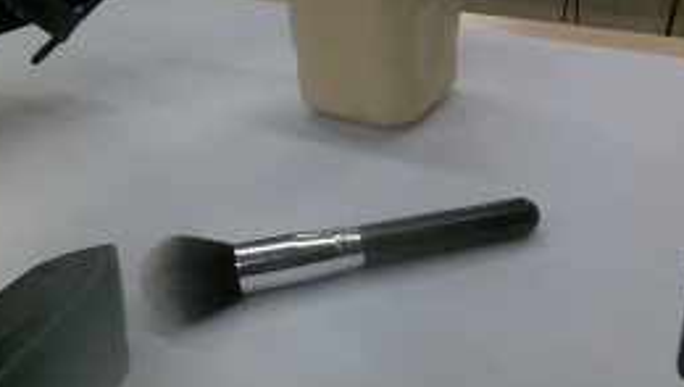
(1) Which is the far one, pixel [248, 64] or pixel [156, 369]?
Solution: pixel [248, 64]
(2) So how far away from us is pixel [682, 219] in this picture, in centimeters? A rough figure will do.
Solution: 25 cm
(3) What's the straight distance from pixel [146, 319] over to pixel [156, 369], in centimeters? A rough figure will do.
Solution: 3 cm
